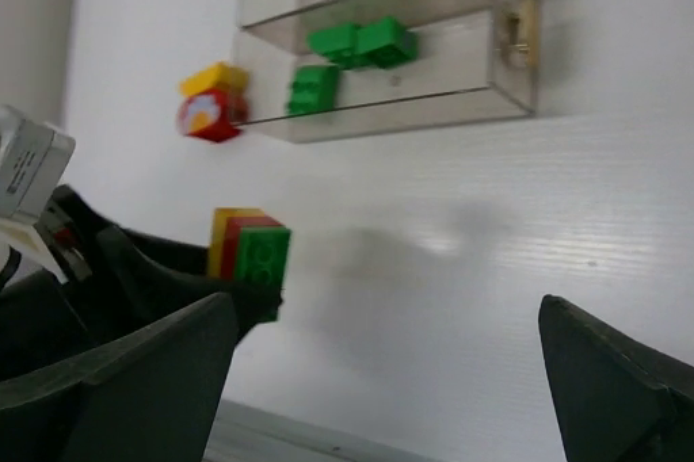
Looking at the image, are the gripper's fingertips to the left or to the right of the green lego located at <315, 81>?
right
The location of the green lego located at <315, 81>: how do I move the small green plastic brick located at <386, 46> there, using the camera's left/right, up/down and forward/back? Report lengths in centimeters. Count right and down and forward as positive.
(-5.8, +1.1, +4.4)
